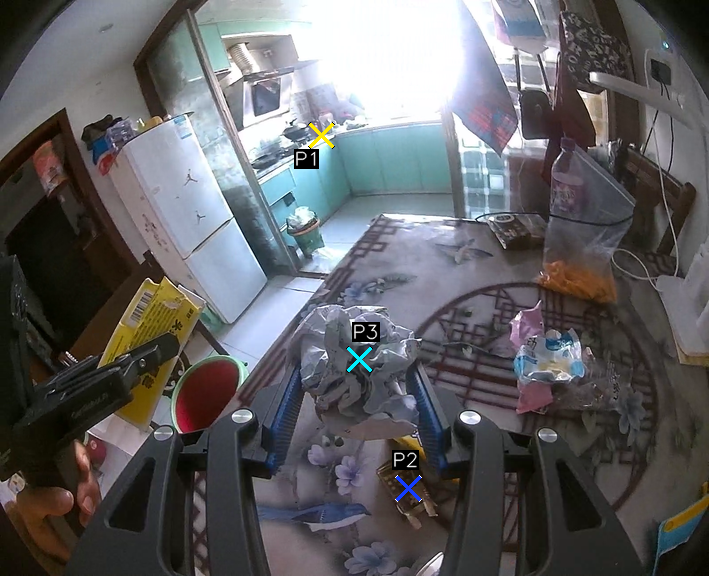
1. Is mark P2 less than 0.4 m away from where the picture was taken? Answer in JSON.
{"answer": true}
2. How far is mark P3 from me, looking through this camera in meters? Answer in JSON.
{"answer_m": 0.10}
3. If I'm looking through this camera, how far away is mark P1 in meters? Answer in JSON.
{"answer_m": 2.57}
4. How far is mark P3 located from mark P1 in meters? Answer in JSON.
{"answer_m": 3.08}
